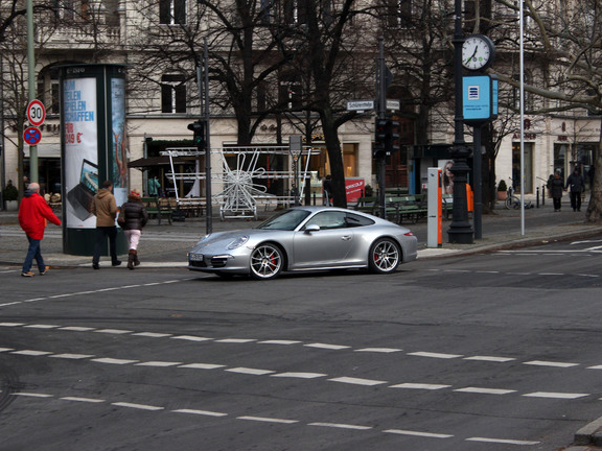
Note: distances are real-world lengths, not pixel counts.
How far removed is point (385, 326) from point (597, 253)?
11.3m

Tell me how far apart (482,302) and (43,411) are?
756 centimetres

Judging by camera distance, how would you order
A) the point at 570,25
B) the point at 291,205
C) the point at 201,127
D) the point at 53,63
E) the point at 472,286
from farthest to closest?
the point at 53,63
the point at 291,205
the point at 570,25
the point at 201,127
the point at 472,286

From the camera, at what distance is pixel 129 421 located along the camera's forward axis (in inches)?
277

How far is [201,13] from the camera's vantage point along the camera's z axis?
36.8 m

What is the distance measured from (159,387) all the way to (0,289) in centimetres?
913

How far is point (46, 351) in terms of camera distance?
10106mm

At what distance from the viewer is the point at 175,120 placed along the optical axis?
54055 millimetres

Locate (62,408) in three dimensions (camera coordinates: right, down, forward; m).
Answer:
(-1.90, 1.46, 7.53)

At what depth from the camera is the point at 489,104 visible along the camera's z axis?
81.2 feet

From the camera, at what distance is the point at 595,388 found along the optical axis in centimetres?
773

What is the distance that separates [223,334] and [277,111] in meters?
25.3

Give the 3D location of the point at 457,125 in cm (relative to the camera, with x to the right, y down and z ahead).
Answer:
(400, -256, 2425)

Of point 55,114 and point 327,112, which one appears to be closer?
point 327,112

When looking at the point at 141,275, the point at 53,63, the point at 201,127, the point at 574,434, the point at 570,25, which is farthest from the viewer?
the point at 53,63

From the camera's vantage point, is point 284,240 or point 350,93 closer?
point 284,240

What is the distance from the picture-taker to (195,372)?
883cm

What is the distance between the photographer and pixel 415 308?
42.5 ft

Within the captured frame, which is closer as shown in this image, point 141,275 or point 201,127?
point 141,275

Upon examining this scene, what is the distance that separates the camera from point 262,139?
55060mm

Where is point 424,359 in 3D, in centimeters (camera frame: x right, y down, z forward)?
(120, 131, 920)

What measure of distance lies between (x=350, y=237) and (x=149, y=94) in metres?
34.8

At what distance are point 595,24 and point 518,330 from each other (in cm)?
1966
